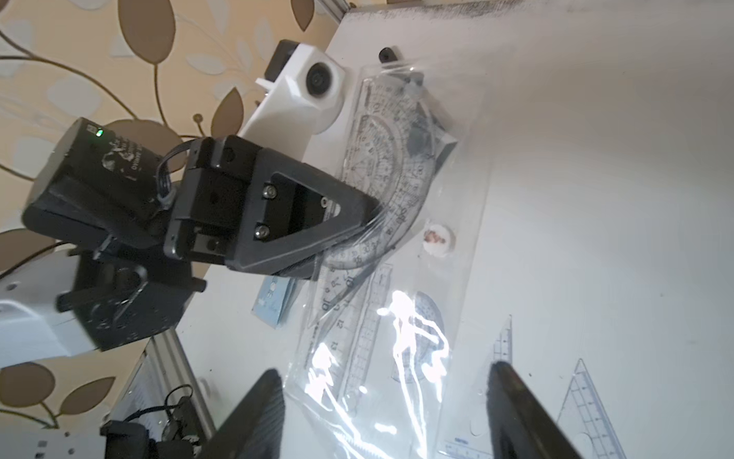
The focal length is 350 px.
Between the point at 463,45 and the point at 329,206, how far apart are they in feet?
1.285

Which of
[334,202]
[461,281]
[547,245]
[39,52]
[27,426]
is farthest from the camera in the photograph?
[27,426]

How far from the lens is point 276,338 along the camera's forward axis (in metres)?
0.535

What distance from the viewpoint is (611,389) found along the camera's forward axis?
272mm

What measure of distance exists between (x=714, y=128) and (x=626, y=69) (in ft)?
0.305

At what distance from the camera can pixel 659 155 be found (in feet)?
0.944

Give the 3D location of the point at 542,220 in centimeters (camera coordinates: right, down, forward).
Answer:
(17.3, -1.0, 33.6)

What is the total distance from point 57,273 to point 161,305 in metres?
0.077

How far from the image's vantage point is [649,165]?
291 millimetres

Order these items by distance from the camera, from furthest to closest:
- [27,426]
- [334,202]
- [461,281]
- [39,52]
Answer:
[27,426]
[39,52]
[461,281]
[334,202]

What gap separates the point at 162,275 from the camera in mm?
281

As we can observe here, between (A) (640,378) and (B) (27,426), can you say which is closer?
(A) (640,378)

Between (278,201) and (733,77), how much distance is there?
377 mm

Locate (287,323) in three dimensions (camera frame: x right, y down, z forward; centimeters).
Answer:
(-11.4, 12.4, 52.7)

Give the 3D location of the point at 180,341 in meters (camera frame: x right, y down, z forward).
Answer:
(-0.360, 0.198, 0.714)

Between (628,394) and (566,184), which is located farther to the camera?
(566,184)

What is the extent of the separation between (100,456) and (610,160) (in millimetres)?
632

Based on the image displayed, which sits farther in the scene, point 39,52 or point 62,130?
point 62,130

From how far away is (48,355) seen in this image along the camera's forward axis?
27.9 cm

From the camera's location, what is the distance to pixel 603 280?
11.49 inches

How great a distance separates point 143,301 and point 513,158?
14.52 inches

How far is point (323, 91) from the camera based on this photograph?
0.259 m

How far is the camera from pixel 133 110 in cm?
60.9
